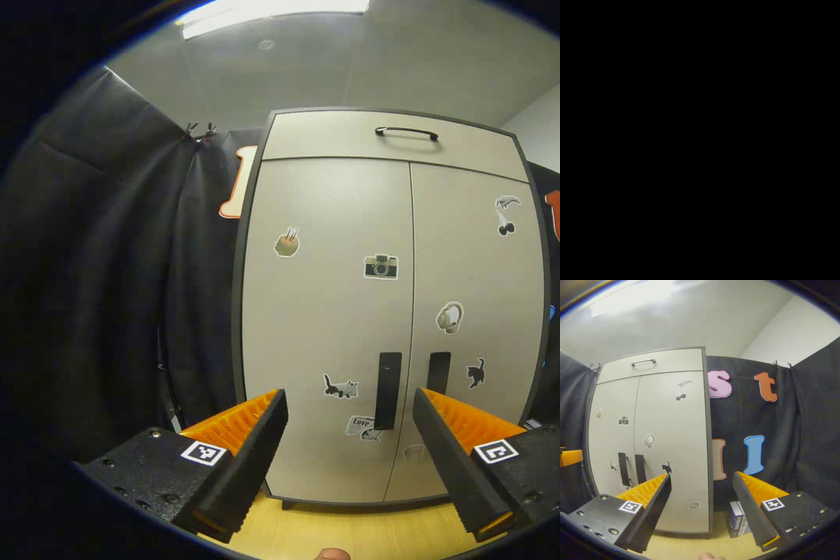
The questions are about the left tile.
**Question:** Distance of the cabinet at <389, 311> from the lens, in mm? Roughly is fine.
**Answer:** 316 mm

**Question:** i need the depth for pixel <224, 231>
[mm] Roughly is fine.
**Answer:** 761 mm

**Question:** depth of pixel <344, 183>
[mm] Roughly is fine.
**Answer:** 353 mm

**Question:** depth check: pixel <412, 360> beyond pixel <318, 178>? Reply YES or NO.
**Answer:** NO

**Question:** What distance separates the cabinet at <389, 311> from pixel <538, 230>, in mm? Roughly is fine.
**Answer:** 325 mm

**Question:** Give the 3D distance separating pixel <344, 183> and pixel <224, 231>. [mm] Roughly is fine.
**Answer:** 490 mm

